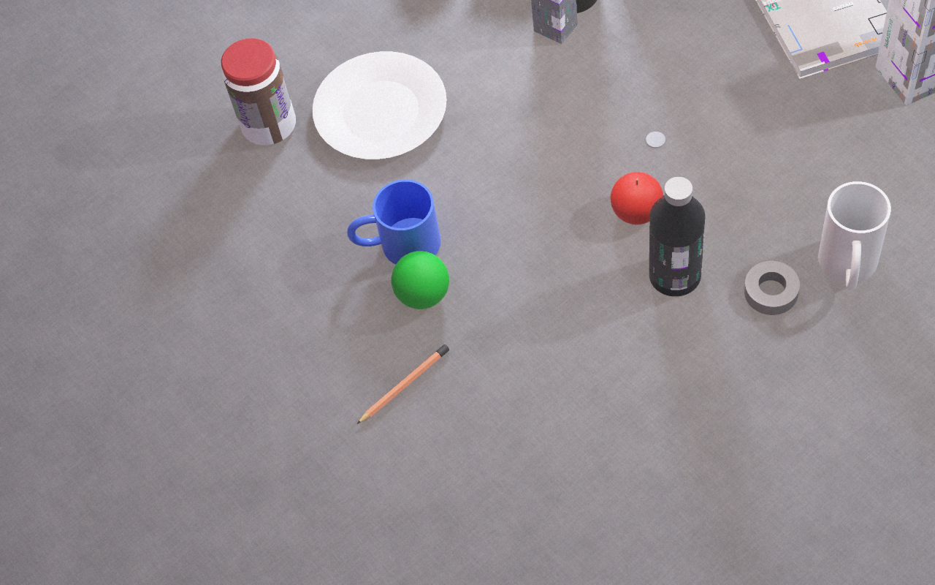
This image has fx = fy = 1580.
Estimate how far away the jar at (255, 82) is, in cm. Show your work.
Actual size ≈ 14.2 cm
Opposite edges: (241, 39), (275, 142)
Size in pixels = √((275 - 241)² + (142 - 39)²) = 108 px
Depth = focal length · actual size / size in pixels = 1580 · 14.2 / 108 = 207.7 cm
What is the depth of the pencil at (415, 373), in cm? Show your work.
Actual size ≈ 13.8 cm
Opposite edges: (357, 423), (447, 346)
Size in pixels = √((447 - 357)² + (423 - 346)²) = 118 px
Depth = focal length · actual size / size in pixels = 1580 · 13.8 / 118 = 184.8 cm
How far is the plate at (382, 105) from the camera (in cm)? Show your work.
Actual size ≈ 17.2 cm
Opposite edges: (313, 105), (445, 105)
Size in pixels = 445 - 313 = 132 px
Depth = focal length · actual size / size in pixels = 1580 · 17.2 / 132 = 205.9 cm
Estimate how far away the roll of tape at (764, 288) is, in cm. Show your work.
Actual size ≈ 6.2 cm
Opposite edges: (744, 288), (798, 288)
Size in pixels = 798 - 744 = 54 px
Depth = focal length · actual size / size in pixels = 1580 · 6.2 / 54 = 181.4 cm
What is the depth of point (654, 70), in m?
2.04
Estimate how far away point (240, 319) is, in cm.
189.9
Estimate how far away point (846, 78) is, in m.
2.00
